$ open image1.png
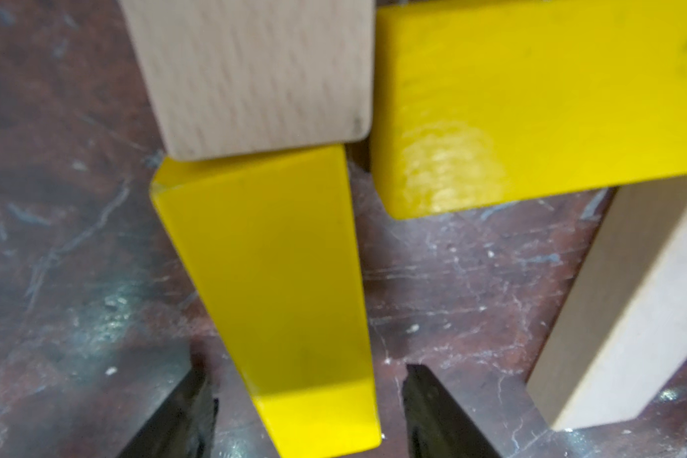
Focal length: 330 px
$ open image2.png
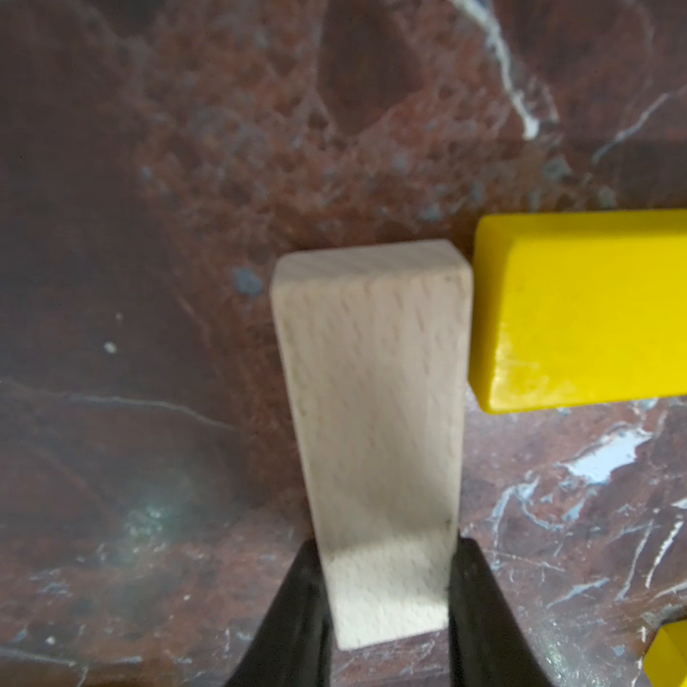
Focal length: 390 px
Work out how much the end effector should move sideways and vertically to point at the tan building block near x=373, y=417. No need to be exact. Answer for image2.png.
left 0 in, then up 2 in

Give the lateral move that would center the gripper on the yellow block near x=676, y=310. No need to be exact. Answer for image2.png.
right 2 in

